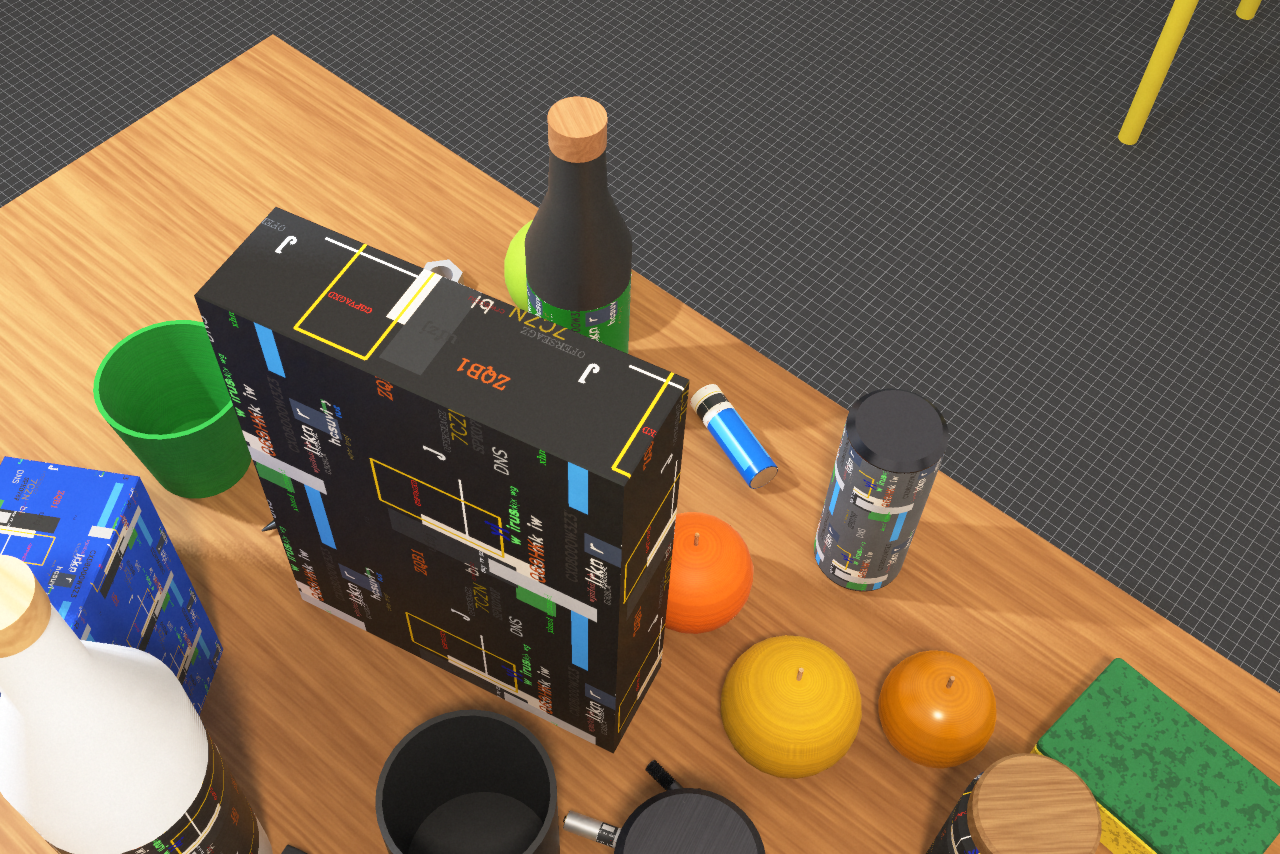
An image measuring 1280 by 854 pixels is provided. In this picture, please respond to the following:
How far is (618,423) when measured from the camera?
0.54 metres

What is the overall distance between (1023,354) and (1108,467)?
18.9cm

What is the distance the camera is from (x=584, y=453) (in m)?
0.54

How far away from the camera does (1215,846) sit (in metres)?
0.69

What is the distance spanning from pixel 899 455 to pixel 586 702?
0.666 ft

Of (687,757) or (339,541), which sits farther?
(687,757)

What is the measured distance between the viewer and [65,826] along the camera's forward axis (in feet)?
1.74

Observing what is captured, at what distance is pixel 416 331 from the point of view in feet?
1.86

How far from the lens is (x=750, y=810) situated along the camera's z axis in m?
0.73

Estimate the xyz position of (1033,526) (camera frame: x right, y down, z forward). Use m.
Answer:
(0.465, 0.118, 1.638)

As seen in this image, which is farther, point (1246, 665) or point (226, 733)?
point (1246, 665)

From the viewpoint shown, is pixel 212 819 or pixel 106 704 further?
pixel 212 819

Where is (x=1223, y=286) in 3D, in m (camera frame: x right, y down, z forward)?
(0.785, -0.189, 1.865)

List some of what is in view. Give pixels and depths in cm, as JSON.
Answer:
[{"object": "bottle", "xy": [580, 232], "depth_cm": 73.7}, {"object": "box", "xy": [456, 469], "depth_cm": 58.2}]

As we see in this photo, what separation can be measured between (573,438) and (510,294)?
36.7 cm

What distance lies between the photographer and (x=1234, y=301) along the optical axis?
6.071ft

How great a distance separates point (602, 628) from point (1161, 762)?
0.31 m

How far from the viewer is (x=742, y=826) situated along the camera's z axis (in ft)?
1.97
